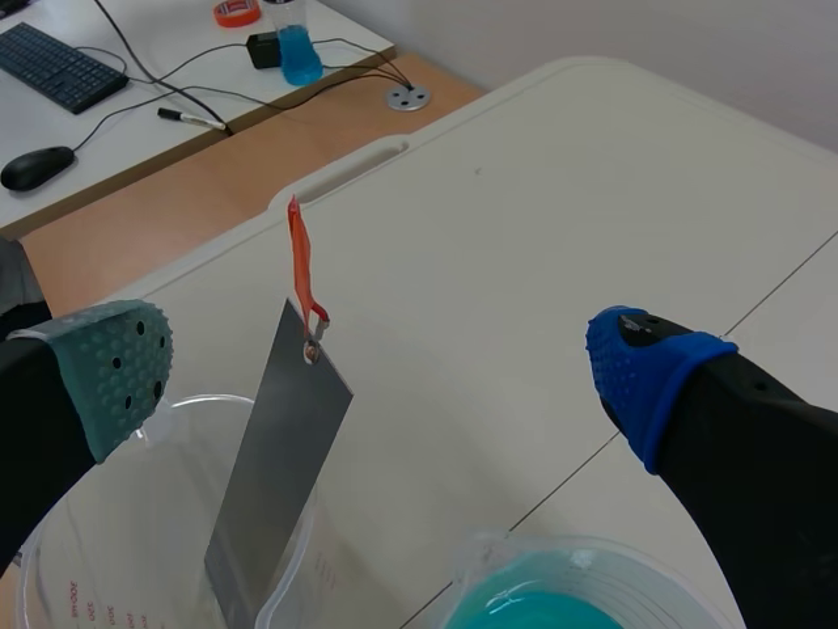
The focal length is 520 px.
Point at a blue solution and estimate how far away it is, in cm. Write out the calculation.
Pixel: (301, 64)
Edge pixels: (282, 62), (313, 48)
Apparent size = sqrt((313 - 282)**2 + (62 - 48)**2) = 34 px
Real size ~ 5.6 cm
Depth = focal length * real size / apparent size = 520 * 5.6 / 34 = 85.6 cm
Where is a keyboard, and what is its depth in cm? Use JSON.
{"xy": [50, 66], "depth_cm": 91.2}
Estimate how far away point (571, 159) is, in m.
0.383
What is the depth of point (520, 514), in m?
0.240
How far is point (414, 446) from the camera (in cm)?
26.4
